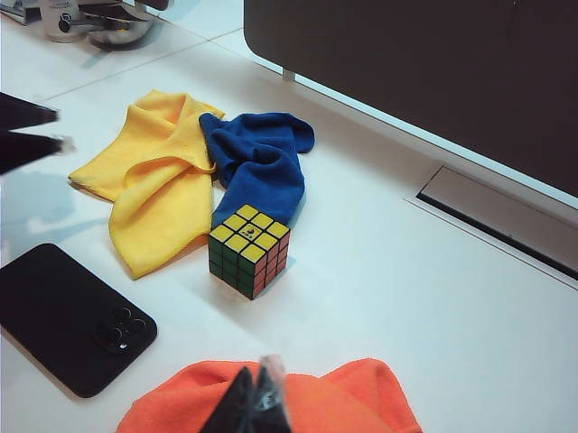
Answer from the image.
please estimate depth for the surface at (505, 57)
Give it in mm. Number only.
505
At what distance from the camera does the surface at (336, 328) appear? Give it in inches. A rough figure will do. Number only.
15
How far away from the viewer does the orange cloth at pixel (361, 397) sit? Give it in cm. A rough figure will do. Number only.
32
